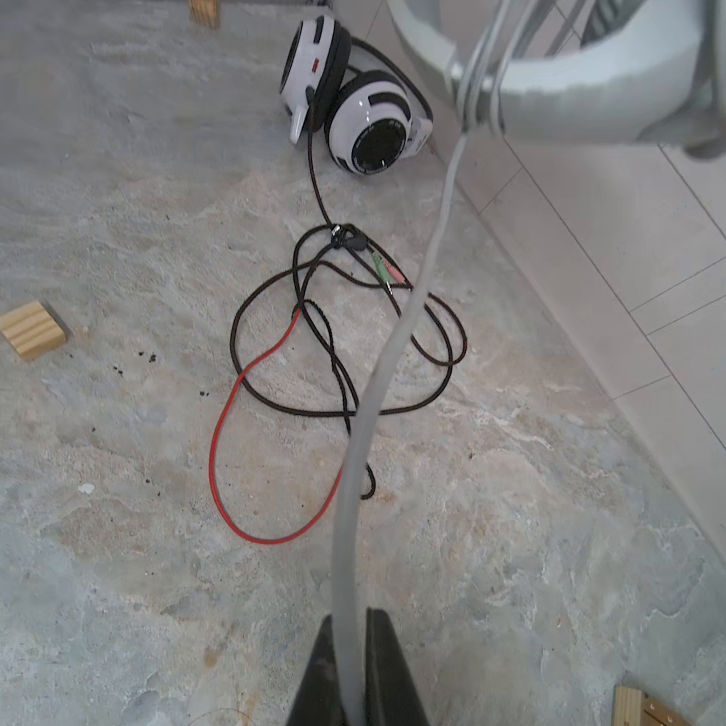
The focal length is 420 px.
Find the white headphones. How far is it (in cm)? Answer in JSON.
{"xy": [377, 132], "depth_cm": 45.5}
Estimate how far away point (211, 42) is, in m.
0.486
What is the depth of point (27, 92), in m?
0.364
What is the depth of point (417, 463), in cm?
41.4
